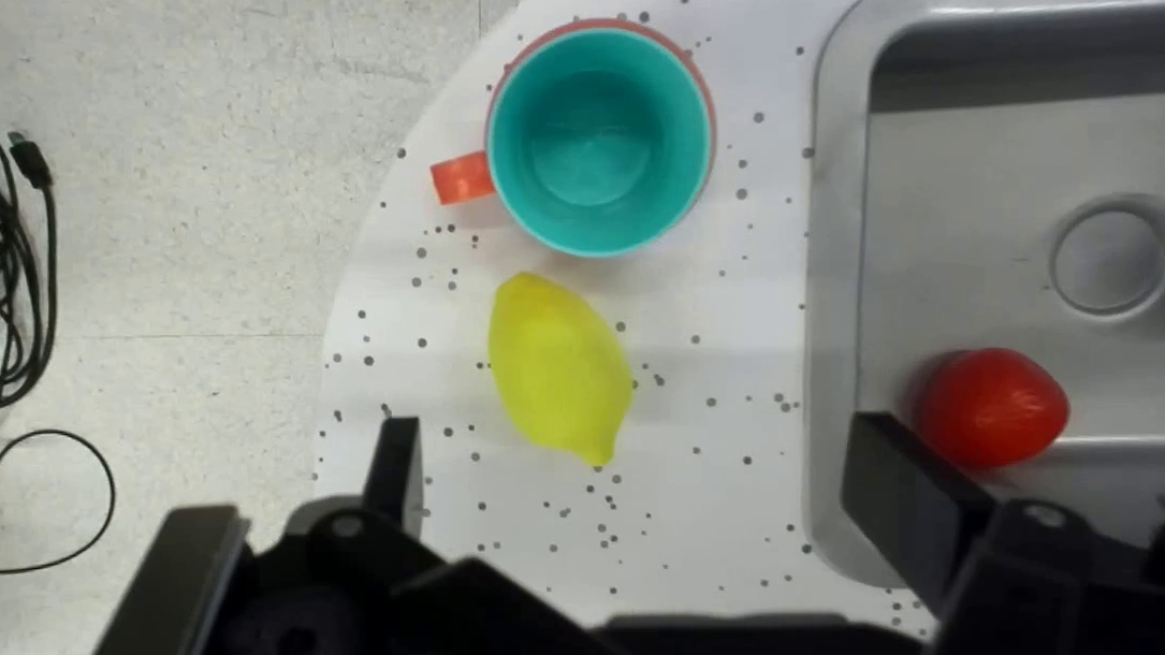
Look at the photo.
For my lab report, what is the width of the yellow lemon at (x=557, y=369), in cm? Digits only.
4.5

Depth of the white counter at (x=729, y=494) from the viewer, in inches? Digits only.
10.2

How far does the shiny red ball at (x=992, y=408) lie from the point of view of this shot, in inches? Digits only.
10.7

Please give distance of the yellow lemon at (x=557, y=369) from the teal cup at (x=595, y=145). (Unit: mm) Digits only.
70

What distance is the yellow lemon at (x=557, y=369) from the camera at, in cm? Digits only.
22.1

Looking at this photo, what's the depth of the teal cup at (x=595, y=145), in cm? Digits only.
23.6

